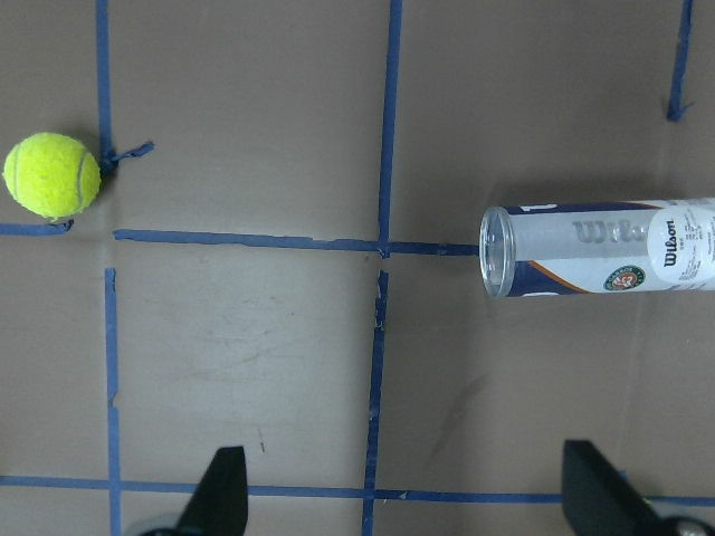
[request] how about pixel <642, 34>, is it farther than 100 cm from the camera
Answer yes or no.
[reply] no
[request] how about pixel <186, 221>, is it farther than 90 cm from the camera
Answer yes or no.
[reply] no
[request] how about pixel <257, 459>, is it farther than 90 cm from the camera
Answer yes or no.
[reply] no
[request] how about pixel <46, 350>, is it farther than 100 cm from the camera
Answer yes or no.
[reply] no
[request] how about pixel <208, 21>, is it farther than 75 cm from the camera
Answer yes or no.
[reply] no
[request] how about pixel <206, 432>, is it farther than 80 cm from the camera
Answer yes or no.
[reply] no
